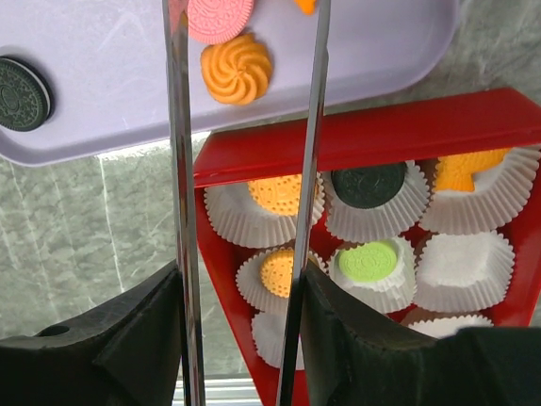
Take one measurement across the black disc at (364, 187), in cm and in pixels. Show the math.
True size ~ 4.3 cm
Edge pixels: (336, 191), (402, 183)
Apparent size = sqrt((402 - 336)**2 + (191 - 183)**2) = 66 px
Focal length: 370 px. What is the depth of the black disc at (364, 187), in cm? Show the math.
Distance = focal length * true size / apparent size = 370 * 4.3 / 66 = 24.1 cm
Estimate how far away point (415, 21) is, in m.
0.193
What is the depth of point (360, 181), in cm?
23.9
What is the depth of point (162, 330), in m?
0.105
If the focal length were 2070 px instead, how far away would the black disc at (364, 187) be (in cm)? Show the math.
Distance = focal length * true size / apparent size = 2070 * 4.3 / 66 = 134.9 cm
